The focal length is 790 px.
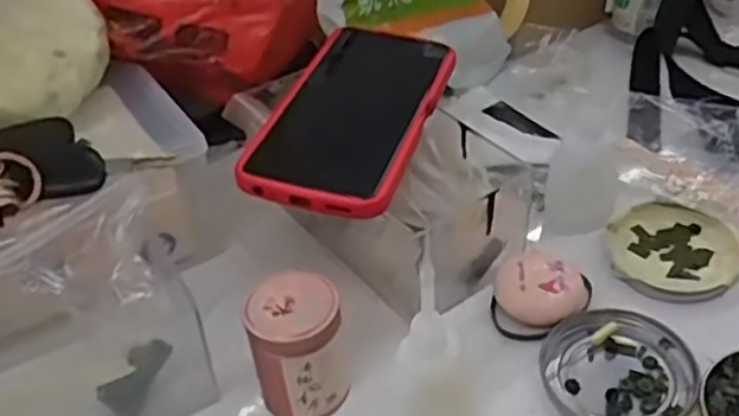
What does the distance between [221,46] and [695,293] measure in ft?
1.072

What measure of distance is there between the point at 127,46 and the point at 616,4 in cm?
40.7

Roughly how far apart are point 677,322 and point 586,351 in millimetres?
108

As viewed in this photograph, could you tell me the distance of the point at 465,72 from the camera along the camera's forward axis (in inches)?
23.63

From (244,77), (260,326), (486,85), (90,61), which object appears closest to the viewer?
(260,326)

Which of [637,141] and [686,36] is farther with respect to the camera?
[686,36]

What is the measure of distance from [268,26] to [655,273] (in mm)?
288

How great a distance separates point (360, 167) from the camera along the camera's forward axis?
2.215ft

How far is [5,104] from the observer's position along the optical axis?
440mm

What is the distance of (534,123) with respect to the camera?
0.570 m

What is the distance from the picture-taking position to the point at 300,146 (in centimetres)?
66.8

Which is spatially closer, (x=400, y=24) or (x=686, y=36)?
(x=400, y=24)

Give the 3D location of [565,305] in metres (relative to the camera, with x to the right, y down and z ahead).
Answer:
(0.110, 0.055, 0.432)

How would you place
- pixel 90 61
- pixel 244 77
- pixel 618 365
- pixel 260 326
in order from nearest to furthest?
pixel 260 326, pixel 618 365, pixel 90 61, pixel 244 77

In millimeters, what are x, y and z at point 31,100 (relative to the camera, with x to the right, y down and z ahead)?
(-178, -57, 441)

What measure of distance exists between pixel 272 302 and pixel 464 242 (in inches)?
4.56

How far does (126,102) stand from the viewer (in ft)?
1.596

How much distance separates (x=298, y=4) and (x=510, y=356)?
27.6 centimetres

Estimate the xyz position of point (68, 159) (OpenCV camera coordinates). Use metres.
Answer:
(-0.153, -0.025, 0.422)

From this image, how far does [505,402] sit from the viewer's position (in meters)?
0.390

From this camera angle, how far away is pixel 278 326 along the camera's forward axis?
1.182 feet

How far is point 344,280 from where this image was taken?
1.544ft

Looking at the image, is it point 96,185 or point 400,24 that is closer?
point 96,185
